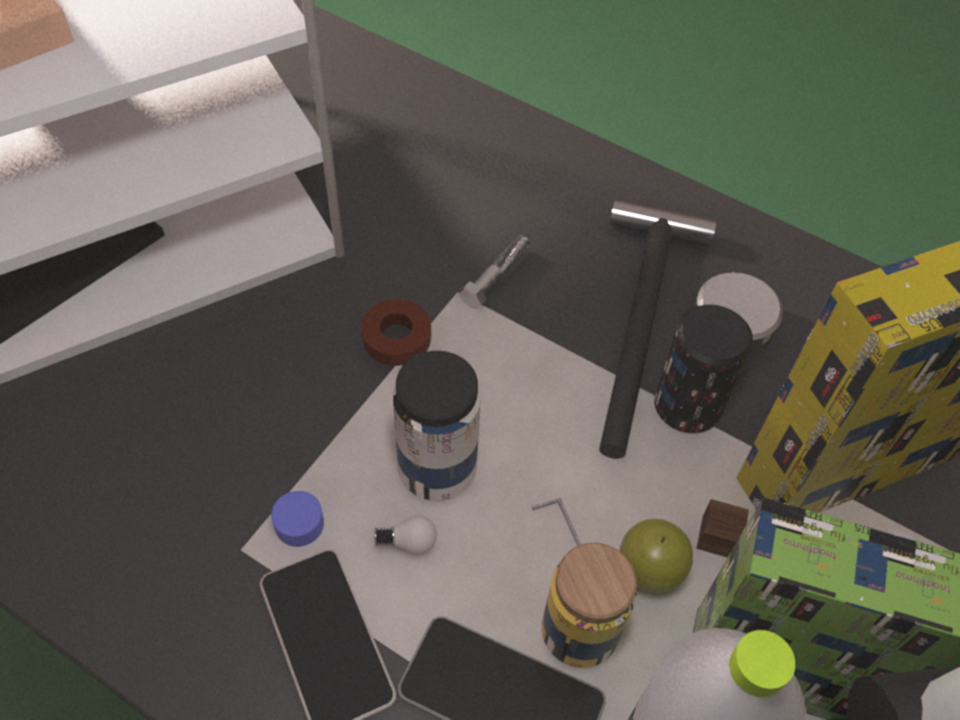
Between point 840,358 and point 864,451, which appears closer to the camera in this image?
point 840,358

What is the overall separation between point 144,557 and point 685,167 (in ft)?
5.65

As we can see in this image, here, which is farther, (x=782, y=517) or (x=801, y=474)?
(x=801, y=474)

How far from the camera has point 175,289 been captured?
1010 mm

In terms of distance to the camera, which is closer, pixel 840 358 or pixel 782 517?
pixel 782 517

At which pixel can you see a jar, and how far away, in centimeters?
(437, 424), 79.1 centimeters

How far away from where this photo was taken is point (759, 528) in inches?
26.07

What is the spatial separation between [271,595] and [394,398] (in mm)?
198

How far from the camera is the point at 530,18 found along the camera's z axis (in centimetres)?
257.1

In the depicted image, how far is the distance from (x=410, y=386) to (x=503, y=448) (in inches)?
6.59

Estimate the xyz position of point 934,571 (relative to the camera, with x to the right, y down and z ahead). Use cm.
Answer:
(29.4, 13.7, 64.9)

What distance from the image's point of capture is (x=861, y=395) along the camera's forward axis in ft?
2.32

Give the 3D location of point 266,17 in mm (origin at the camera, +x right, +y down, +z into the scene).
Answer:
(-177, -284, 830)

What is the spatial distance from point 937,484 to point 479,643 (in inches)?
17.82

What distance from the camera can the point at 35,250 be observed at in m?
0.86

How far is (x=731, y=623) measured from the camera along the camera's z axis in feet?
2.34

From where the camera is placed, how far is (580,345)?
1.00 metres

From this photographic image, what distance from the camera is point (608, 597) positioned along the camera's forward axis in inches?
28.93

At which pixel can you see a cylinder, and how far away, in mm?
(297, 518), 862 mm
